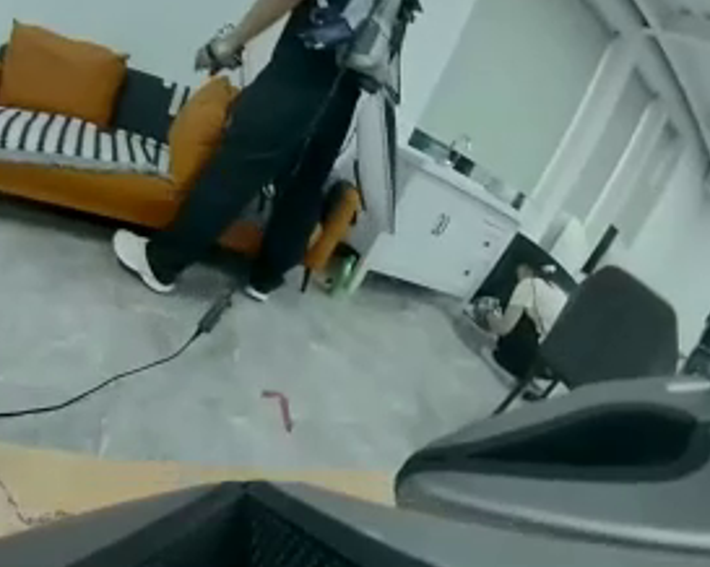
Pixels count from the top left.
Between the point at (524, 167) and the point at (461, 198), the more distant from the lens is the point at (524, 167).
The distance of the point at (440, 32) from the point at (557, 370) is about 184 cm.
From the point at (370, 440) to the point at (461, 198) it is 142 cm.
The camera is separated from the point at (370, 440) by 120 cm.
